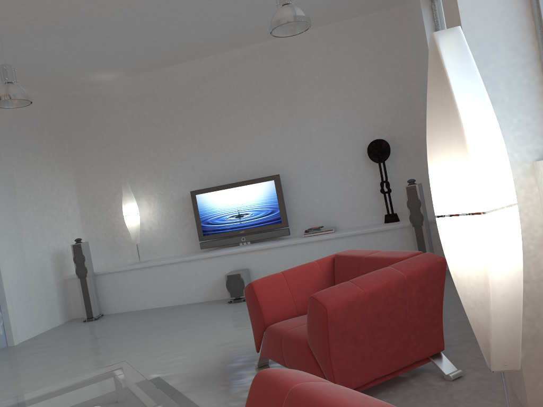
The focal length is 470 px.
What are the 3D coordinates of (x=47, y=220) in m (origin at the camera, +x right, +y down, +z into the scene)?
(-3.28, 0.25, 6.91)

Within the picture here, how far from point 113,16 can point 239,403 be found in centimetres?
420

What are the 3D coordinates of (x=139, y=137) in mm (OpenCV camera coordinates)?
(-2063, -1030, 7334)

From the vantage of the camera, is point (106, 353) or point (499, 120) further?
point (106, 353)

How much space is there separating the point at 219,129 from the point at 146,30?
6.03 feet

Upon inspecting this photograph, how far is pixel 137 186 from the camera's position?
24.2 feet

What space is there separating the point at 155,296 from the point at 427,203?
13.2ft

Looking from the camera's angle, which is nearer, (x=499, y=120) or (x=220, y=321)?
(x=499, y=120)

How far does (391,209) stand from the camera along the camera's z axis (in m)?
6.28

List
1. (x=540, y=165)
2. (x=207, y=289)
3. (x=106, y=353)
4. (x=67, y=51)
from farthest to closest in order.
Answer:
(x=207, y=289) > (x=67, y=51) > (x=106, y=353) > (x=540, y=165)

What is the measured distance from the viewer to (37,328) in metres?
6.36

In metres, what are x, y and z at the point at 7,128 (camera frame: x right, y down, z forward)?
(-3.63, -1.03, 6.46)

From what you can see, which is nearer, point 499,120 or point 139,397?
point 499,120

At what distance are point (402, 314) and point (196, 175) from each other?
4898 mm

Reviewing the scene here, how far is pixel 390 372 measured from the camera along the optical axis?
2.70m

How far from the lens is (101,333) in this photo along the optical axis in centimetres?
573

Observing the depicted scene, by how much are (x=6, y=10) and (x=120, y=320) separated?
12.8 ft

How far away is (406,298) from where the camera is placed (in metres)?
2.76

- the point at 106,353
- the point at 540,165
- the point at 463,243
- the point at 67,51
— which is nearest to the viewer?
the point at 463,243

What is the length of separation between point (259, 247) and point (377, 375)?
12.2 ft

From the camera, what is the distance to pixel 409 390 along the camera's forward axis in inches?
108

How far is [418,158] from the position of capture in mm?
6382

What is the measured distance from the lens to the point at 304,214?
6791 mm
